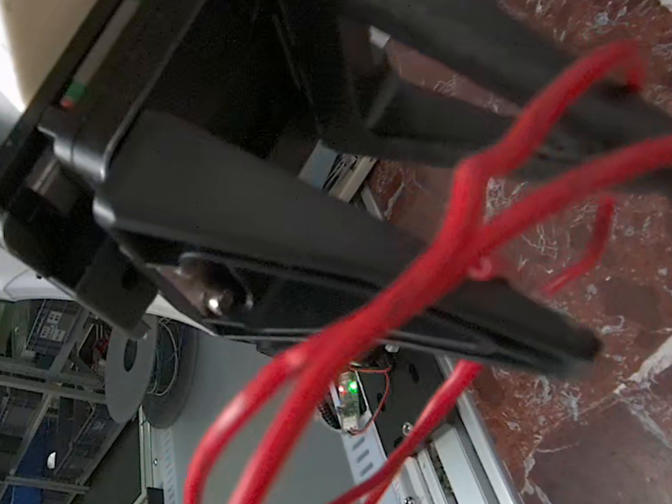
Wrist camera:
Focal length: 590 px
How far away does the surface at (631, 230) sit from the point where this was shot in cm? 41.5
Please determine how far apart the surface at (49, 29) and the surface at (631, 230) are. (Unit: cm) 37.7
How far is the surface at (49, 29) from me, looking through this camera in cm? 10.8
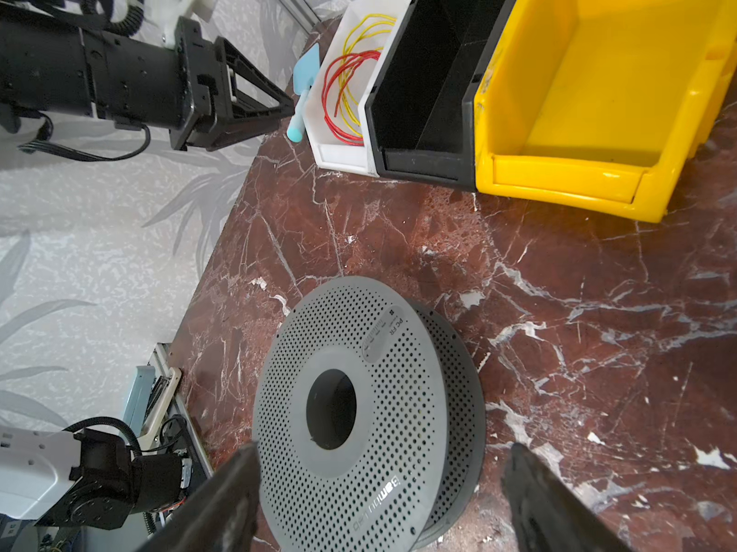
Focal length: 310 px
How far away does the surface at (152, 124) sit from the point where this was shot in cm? 25.8
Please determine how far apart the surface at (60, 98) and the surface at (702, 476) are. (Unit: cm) 44.2
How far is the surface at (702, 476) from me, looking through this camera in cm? 15.5
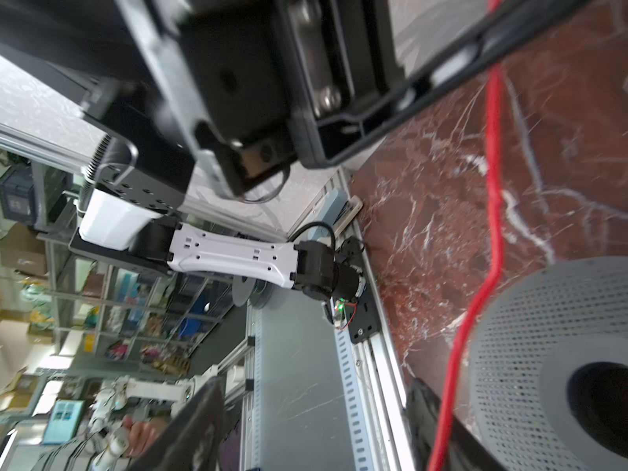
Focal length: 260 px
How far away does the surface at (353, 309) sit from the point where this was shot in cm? 50.5
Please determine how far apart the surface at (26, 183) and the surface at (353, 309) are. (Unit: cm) 273.5
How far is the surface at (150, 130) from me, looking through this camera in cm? 17.0
